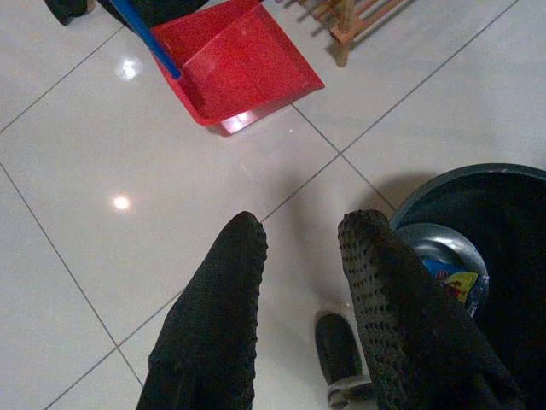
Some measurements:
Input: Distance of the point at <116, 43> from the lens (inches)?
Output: The point at <116, 43> sits about 28.1 in away.
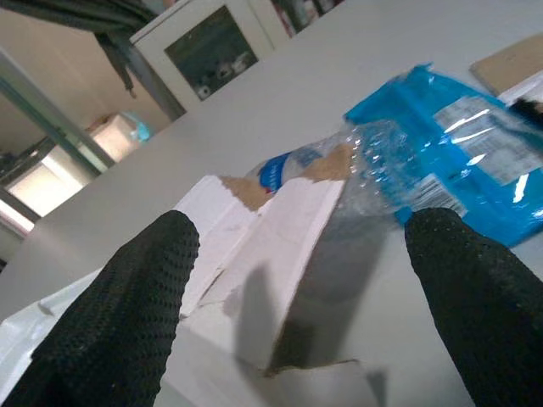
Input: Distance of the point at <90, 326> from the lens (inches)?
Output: The point at <90, 326> sits about 2.3 in away.
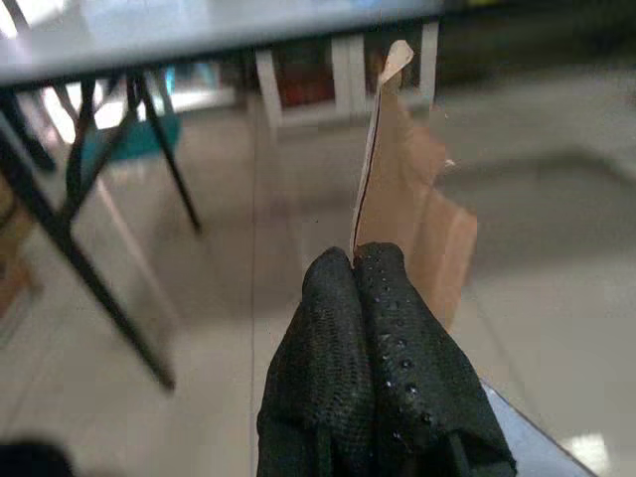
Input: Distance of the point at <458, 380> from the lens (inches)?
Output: The point at <458, 380> sits about 2.3 in away.
